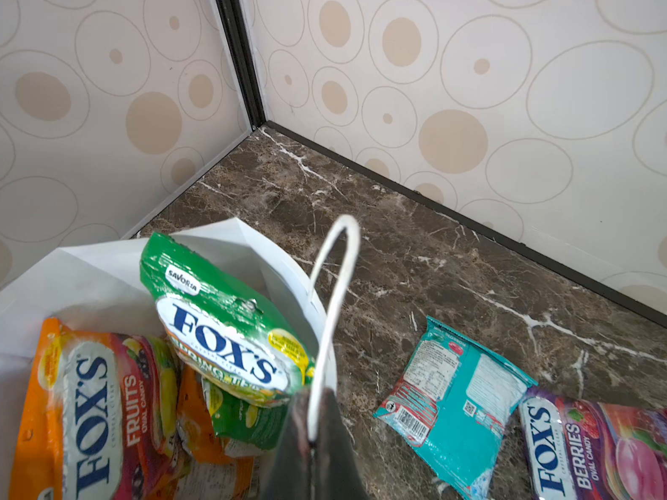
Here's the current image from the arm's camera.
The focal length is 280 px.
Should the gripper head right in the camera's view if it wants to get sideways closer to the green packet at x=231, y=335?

no

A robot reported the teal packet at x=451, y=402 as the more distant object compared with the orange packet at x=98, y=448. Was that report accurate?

yes

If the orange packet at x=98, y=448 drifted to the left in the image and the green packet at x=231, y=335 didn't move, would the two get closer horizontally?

no

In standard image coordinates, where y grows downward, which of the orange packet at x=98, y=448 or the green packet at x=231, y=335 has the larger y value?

the orange packet

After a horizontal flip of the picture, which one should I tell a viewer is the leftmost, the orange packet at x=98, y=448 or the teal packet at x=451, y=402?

the teal packet

